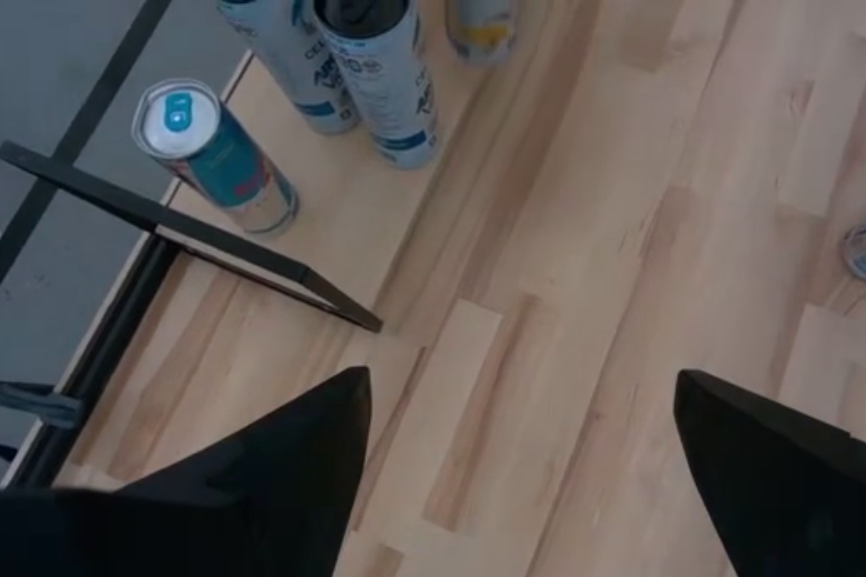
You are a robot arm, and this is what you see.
Prompt: For the can seen at (189, 132), what's the left/right correction for the gripper? A rough figure will do. Spell it out.
Response: left by seven inches

Prompt: so is the tall blue canned beverage seen at (371, 27) left of the tool tip or what
True or false?
Response: true

Prompt: Up or down in the image to point at the can seen at (189, 132)?
Response: up

Prompt: how far is the tall blue canned beverage seen at (371, 27) off the gripper line vertically in the hand cam
A rough figure will do. Spell it out.
Response: up by four inches

Prompt: Question for the scene: gripper goes 4 inches ahead in its facing direction — is the tall blue canned beverage seen at (371, 27) still beyond it? True or false?
Response: true

